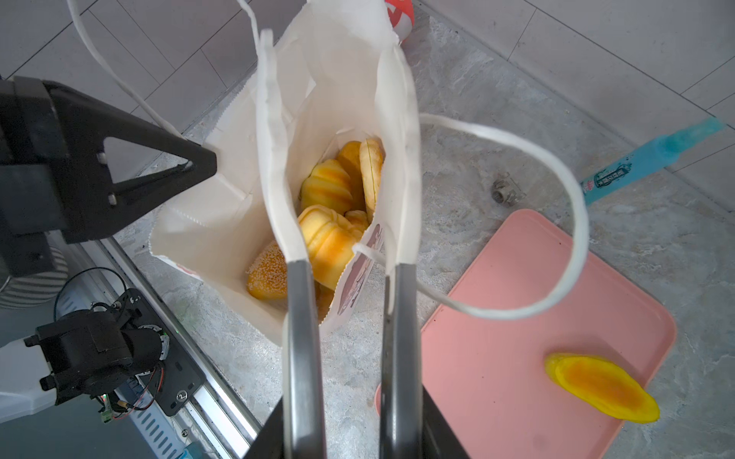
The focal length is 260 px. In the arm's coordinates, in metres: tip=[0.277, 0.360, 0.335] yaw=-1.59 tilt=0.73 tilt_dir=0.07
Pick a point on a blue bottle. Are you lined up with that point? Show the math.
Blue bottle: at (654, 155)
Going straight down, the gripper lands at: (367, 338)
Gap right in the image: about 0.334 m
Gap up in the image: about 0.195 m
Image right, in the arm's axes = (cos(yaw), sin(yaw)) = (cos(-1.59), sin(-1.59)) = (-0.019, -1.000)
Image up, in the arm's axes = (-sin(yaw), cos(yaw)) = (1.000, -0.019)
Move = gap right * image right + gap up * image up = 0.334 * (-0.019, -1.000) + 0.195 * (1.000, -0.019) = (0.189, -0.338) m
New position = tip + move = (0.277, 0.360) + (0.189, -0.338) = (0.466, 0.022) m
Distance to move = sqrt(0.189^2 + (-0.338)^2) = 0.387 m
Lined up (within 0.02 m)? 0.387 >= 0.02, so no
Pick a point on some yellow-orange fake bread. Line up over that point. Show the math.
Yellow-orange fake bread: at (325, 187)
Going straight down, the gripper lands at: (367, 338)
Gap right in the image: about -0.044 m
Gap up in the image: about 0.169 m
Image right, in the arm's axes = (cos(yaw), sin(yaw)) = (cos(-1.59), sin(-1.59)) = (-0.019, -1.000)
Image up, in the arm's axes = (-sin(yaw), cos(yaw)) = (1.000, -0.019)
Move = gap right * image right + gap up * image up = -0.044 * (-0.019, -1.000) + 0.169 * (1.000, -0.019) = (0.170, 0.041) m
New position = tip + move = (0.277, 0.360) + (0.170, 0.041) = (0.447, 0.401) m
Distance to move = sqrt(0.170^2 + 0.041^2) = 0.175 m
Lined up already (within 0.02 m)? 0.175 >= 0.02, so no
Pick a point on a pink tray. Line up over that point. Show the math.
Pink tray: at (511, 415)
Going straight down, the gripper lands at: (367, 338)
Gap right in the image: about 0.202 m
Gap up in the image: about -0.095 m
Image right, in the arm's axes = (cos(yaw), sin(yaw)) = (cos(-1.59), sin(-1.59)) = (-0.019, -1.000)
Image up, in the arm's axes = (-sin(yaw), cos(yaw)) = (1.000, -0.019)
Move = gap right * image right + gap up * image up = 0.202 * (-0.019, -1.000) + (-0.095) * (1.000, -0.019) = (-0.099, -0.200) m
New position = tip + move = (0.277, 0.360) + (-0.099, -0.200) = (0.178, 0.160) m
Distance to move = sqrt((-0.099)^2 + (-0.200)^2) = 0.223 m
Lined up already (within 0.02 m)? 0.223 >= 0.02, so no
